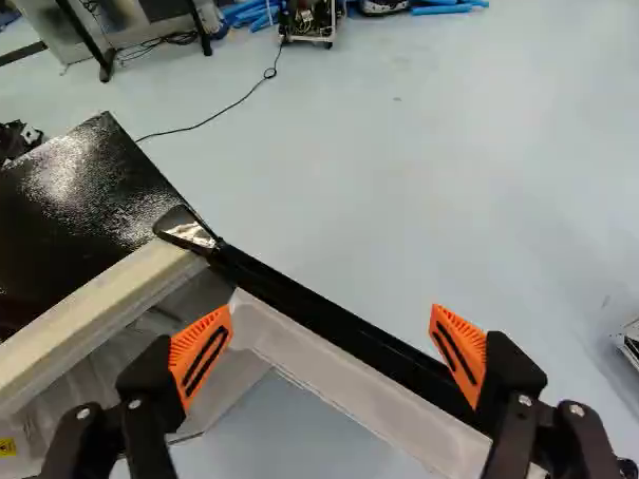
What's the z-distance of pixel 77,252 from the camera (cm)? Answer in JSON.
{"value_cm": 33}
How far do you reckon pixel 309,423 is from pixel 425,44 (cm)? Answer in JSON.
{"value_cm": 287}
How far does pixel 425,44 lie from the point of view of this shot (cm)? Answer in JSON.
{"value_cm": 223}
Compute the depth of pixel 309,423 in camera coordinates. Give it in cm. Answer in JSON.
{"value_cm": 86}
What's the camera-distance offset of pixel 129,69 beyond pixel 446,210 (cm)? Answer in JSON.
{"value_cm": 102}
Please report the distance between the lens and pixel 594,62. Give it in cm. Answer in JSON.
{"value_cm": 195}
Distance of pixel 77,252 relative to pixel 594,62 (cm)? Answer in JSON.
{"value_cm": 335}
